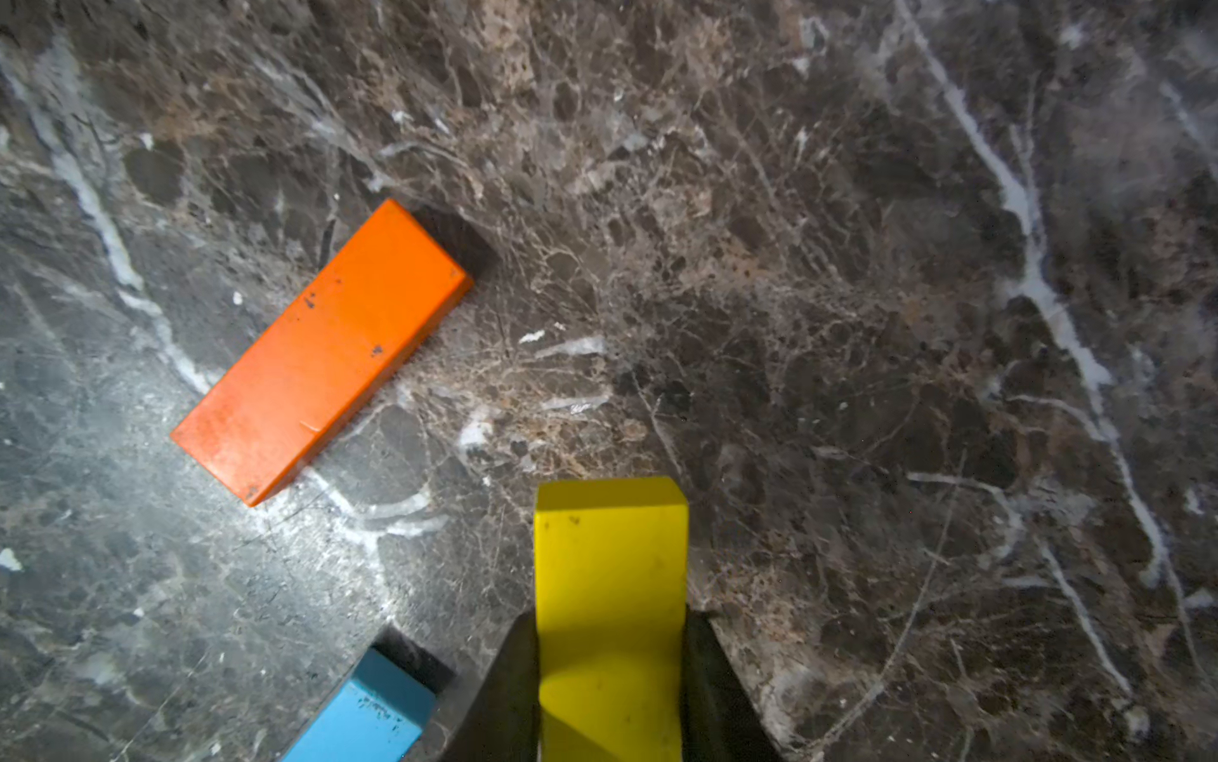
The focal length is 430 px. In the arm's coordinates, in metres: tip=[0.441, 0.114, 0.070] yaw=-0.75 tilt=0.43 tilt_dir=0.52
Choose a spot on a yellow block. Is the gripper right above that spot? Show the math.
Yellow block: pixel (609, 561)
Going straight down, the gripper lands at: (605, 635)
Offset right in the image ≈ -0.001 m
Offset up in the image ≈ 0.021 m
Image right, in the arm's axes = (cos(yaw), sin(yaw)) = (cos(-0.75), sin(-0.75)) = (0.732, -0.682)
Image up, in the arm's axes = (-sin(yaw), cos(yaw)) = (0.682, 0.732)
Move = offset right × image right + offset up × image up = -0.001 × (0.732, -0.682) + 0.021 × (0.682, 0.732) = (0.014, 0.016) m
Goal = tip + move = (0.441, 0.114) + (0.014, 0.016) = (0.455, 0.130) m
Length of the move = √(0.014² + 0.016²) = 0.021 m
Lined up (within 0.02 m)? 0.021 ≥ 0.02, so no
